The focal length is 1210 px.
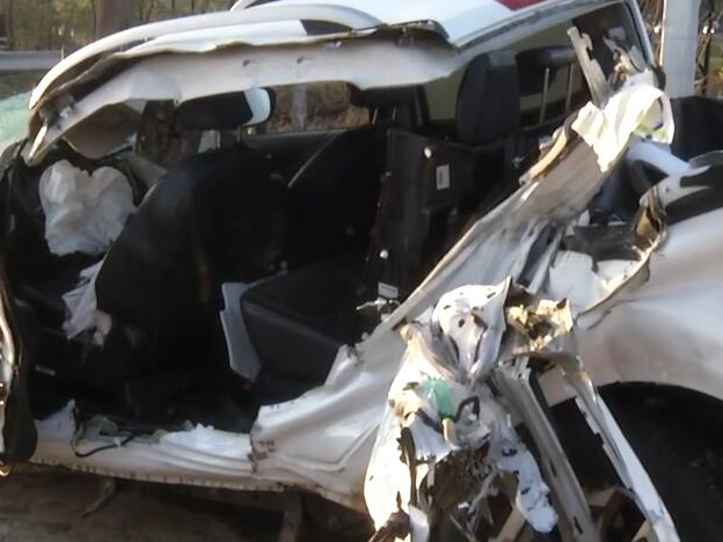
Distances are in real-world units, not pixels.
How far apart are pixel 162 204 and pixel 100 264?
430 millimetres

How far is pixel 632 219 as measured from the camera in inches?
116

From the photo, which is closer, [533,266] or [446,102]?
[533,266]

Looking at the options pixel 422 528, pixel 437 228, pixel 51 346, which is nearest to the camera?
pixel 422 528

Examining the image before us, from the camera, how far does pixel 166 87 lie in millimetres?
3503

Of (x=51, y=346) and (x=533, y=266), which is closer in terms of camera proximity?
(x=533, y=266)

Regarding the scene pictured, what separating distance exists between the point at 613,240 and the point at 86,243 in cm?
228

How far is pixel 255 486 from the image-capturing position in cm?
356

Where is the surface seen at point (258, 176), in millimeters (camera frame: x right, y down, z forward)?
(-352, -324, 4148)

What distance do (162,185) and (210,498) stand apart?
1.04 metres

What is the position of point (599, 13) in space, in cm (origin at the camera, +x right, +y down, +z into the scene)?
(77, -84, 398)

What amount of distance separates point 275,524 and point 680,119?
202 cm

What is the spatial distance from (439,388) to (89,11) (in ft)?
154

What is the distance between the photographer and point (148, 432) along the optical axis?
12.6ft

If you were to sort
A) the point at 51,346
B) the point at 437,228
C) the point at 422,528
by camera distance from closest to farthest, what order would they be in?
the point at 422,528 < the point at 437,228 < the point at 51,346

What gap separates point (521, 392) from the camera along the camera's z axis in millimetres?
2619

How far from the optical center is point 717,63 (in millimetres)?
12523

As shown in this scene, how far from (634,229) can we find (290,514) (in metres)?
1.64

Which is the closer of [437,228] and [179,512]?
[437,228]

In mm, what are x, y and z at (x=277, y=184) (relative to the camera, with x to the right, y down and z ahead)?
(-293, -300, 4206)

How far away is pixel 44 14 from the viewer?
49179mm

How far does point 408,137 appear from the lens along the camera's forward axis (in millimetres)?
3548

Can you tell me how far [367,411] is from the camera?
3190mm
